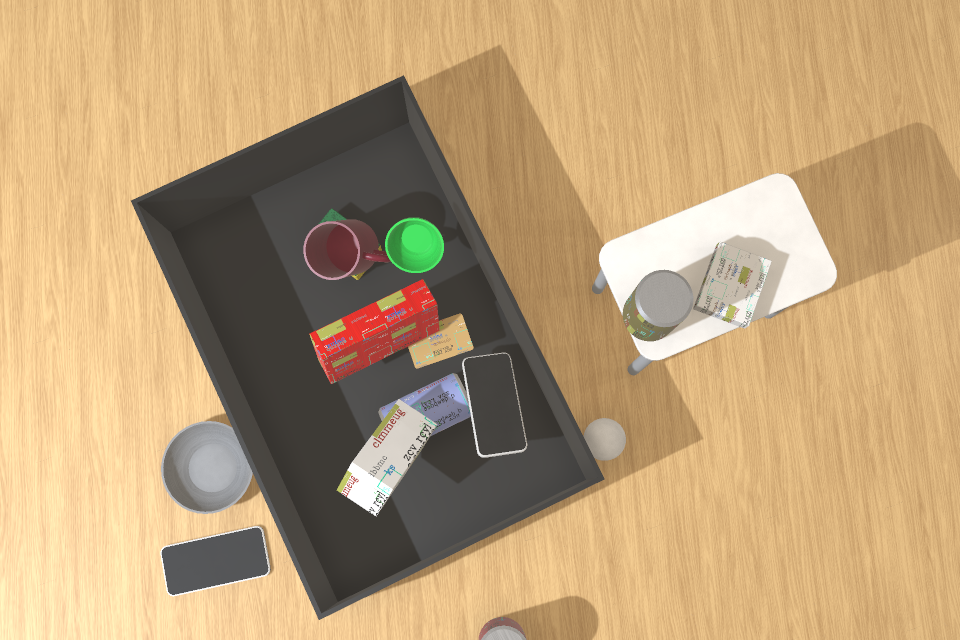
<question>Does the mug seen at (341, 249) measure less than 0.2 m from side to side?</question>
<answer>Yep.</answer>
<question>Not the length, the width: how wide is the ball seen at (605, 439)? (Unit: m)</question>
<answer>0.05</answer>
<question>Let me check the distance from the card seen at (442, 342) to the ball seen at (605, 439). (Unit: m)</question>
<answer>0.26</answer>
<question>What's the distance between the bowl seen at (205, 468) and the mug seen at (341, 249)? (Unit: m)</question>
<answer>0.37</answer>
